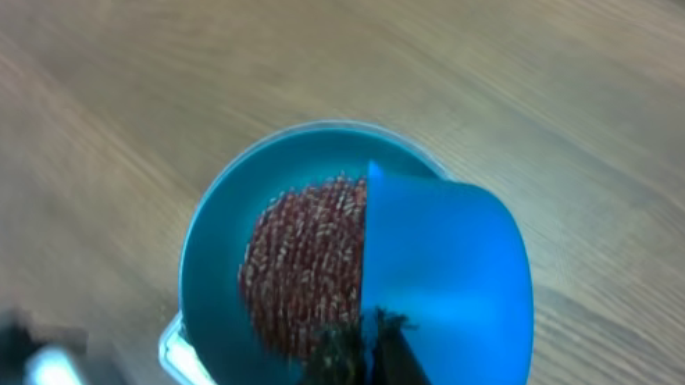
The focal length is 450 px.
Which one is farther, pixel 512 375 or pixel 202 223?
pixel 202 223

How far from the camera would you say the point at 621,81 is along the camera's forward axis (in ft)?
1.141

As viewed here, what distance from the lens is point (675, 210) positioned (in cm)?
32.6

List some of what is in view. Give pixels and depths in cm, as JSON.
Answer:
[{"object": "small blue scoop", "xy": [455, 284], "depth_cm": 9.8}, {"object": "beans", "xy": [303, 264], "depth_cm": 29.4}]

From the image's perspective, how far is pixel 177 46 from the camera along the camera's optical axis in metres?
0.396

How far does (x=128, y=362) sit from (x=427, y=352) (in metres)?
0.327

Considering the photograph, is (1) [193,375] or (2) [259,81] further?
(2) [259,81]

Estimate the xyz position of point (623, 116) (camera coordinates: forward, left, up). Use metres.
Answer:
(0.343, -0.225, 0.061)

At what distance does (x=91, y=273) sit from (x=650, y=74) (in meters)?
0.477

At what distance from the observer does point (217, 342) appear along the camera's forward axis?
26.8cm

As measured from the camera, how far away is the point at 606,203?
0.333 metres

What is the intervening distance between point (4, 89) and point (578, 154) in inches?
19.16

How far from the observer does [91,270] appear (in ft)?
1.212

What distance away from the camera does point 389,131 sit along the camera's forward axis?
1.188ft

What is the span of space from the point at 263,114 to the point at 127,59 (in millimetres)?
133

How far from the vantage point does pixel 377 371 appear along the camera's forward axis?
0.249 ft

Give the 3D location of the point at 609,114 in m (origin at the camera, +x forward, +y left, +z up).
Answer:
(0.344, -0.215, 0.062)

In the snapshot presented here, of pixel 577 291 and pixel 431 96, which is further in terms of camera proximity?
pixel 431 96
